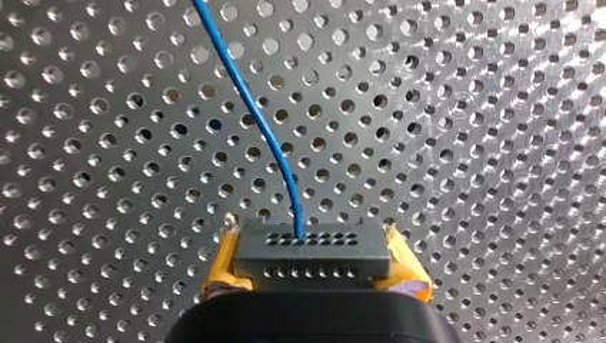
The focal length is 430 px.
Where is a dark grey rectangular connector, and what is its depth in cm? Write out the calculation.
Position in the image: (339, 257)
Edges: (236, 254), (389, 255)
Size in pixels = sqrt((389 - 236)**2 + (255 - 254)**2) = 153 px
Physical size ~ 4.4 cm
Depth = focal length * physical size / size in pixels = 430 * 4.4 / 153 = 12.4 cm
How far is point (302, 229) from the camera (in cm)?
13.2
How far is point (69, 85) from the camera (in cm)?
23.9
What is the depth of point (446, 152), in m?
0.280
